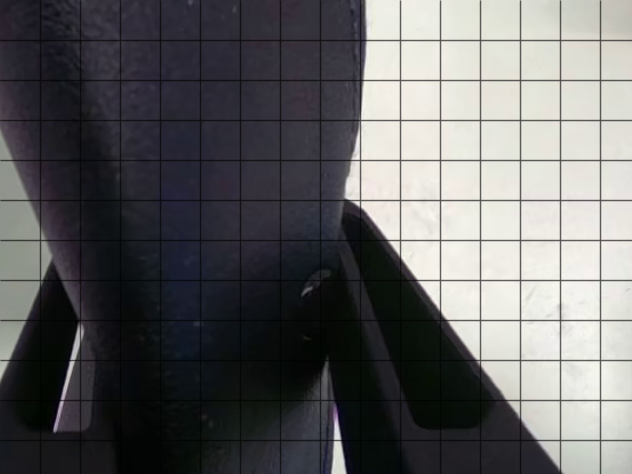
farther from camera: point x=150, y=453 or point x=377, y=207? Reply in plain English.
Probably point x=377, y=207.
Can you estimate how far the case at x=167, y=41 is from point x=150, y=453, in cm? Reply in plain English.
Around 4 centimetres, point to point.
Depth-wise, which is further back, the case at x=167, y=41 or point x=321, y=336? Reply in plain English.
I'd go with point x=321, y=336.
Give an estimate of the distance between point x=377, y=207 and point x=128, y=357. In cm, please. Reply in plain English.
roughly 22 centimetres
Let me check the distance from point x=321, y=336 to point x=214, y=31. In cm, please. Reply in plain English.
Estimated: 5 centimetres.
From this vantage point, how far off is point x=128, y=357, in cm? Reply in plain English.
Around 7 centimetres.
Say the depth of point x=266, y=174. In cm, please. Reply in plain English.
8 centimetres.
